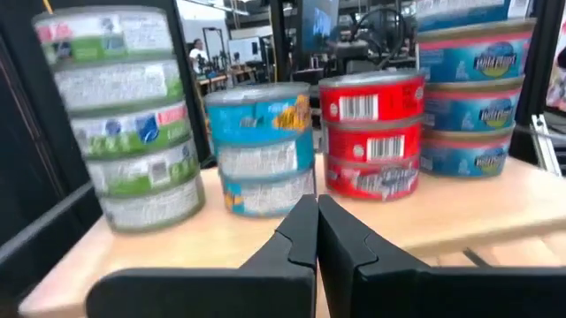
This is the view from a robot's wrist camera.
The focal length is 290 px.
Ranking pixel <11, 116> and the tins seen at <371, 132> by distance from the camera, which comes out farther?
pixel <11, 116>
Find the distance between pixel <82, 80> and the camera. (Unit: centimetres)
18.9
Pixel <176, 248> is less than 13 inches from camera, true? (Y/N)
Y
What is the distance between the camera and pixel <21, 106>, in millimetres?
1390
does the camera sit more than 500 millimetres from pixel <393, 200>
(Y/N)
N
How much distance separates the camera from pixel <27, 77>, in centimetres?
139.3
